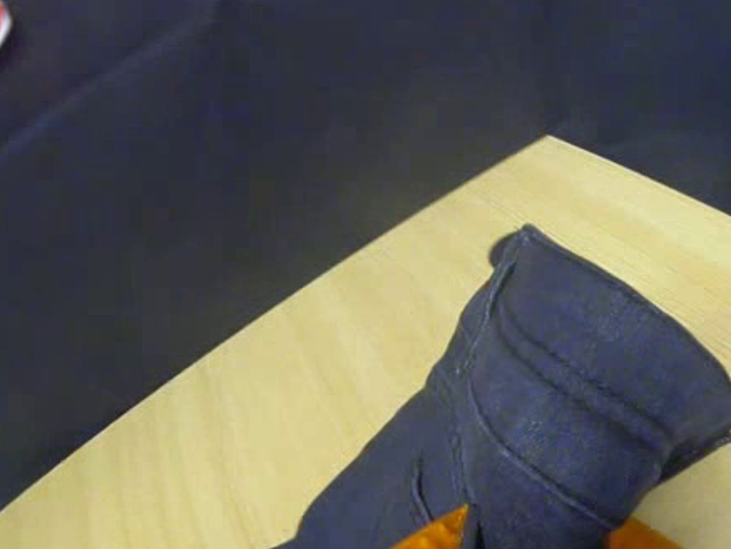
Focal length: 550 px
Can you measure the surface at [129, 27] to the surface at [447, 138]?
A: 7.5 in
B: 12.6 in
B
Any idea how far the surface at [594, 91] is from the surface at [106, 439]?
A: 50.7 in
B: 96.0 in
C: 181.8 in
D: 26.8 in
D
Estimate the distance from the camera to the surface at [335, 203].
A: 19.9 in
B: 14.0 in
A
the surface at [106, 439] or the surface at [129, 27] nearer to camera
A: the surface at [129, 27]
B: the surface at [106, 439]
A
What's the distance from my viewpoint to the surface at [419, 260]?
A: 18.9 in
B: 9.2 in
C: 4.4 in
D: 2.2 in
A
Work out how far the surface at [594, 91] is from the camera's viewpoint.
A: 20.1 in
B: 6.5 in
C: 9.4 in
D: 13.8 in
A
